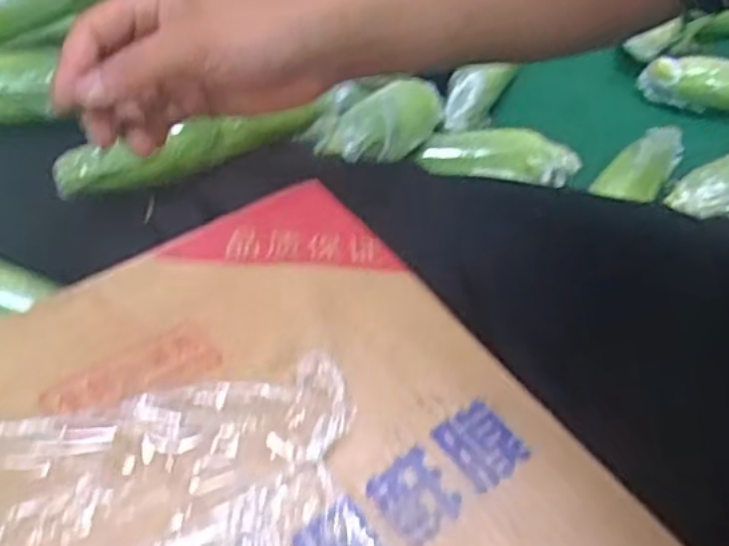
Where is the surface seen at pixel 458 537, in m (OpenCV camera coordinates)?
(0.037, 0.105, 0.342)

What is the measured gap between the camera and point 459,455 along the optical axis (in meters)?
0.36

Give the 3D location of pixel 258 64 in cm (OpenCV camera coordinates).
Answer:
(-5.1, -10.0, 38.4)

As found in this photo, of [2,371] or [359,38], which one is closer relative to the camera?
[2,371]

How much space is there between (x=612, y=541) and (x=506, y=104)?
22.10 inches

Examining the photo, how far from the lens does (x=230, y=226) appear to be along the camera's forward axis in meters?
0.43

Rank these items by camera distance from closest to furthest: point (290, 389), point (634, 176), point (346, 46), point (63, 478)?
point (63, 478) → point (290, 389) → point (346, 46) → point (634, 176)

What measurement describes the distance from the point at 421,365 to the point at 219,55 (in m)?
0.17

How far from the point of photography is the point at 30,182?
26.43 inches

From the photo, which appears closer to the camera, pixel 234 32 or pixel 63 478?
pixel 63 478

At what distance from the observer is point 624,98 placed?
87.5 centimetres

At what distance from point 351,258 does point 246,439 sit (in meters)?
0.12

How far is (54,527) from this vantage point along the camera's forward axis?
31.9 cm

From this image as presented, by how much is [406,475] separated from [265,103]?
0.651 ft

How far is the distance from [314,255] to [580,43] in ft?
0.62

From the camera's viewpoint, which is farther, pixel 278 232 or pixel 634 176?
pixel 634 176

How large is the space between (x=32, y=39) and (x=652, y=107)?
2.080ft

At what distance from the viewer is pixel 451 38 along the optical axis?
1.414ft

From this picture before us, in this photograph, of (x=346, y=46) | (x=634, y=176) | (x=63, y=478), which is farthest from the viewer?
(x=634, y=176)

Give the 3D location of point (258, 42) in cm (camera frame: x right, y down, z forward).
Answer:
(-5.1, -11.0, 37.9)

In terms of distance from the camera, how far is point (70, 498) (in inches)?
12.84

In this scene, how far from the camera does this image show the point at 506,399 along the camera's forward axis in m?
0.38

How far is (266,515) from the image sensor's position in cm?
33.1
